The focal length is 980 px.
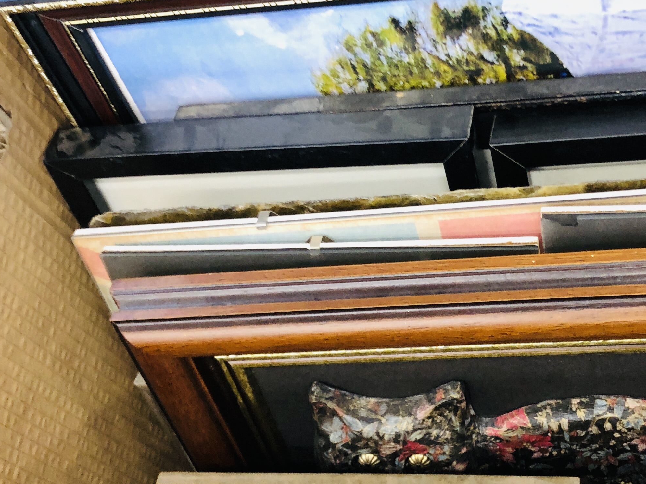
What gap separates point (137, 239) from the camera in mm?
754

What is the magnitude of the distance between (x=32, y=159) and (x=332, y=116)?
266 mm

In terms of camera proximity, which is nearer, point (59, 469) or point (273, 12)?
point (273, 12)

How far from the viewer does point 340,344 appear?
2.28 ft

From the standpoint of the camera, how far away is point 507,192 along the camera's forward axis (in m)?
0.66

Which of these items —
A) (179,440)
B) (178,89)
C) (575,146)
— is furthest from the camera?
(179,440)

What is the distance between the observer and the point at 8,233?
2.72ft

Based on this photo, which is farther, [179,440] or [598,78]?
[179,440]

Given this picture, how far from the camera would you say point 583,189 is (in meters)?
0.65

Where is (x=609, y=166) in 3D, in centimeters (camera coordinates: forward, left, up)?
(71, -21, 6)

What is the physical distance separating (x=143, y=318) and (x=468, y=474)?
0.27 meters

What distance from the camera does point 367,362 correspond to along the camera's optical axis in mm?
727

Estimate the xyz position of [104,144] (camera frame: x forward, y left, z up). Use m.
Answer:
(0.82, 0.17, 0.08)

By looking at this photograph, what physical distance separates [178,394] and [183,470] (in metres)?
0.32

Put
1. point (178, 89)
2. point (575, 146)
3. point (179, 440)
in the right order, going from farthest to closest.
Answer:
point (179, 440)
point (178, 89)
point (575, 146)

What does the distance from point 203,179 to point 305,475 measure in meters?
0.25

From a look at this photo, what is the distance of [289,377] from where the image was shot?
0.77 metres

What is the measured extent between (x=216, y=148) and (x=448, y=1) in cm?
21

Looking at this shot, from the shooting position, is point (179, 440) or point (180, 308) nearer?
point (180, 308)

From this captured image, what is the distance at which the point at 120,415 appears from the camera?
0.95 m

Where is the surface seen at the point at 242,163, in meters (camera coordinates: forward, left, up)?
(0.77, 0.06, 0.06)

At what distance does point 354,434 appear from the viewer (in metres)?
0.77

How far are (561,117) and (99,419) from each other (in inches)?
19.7
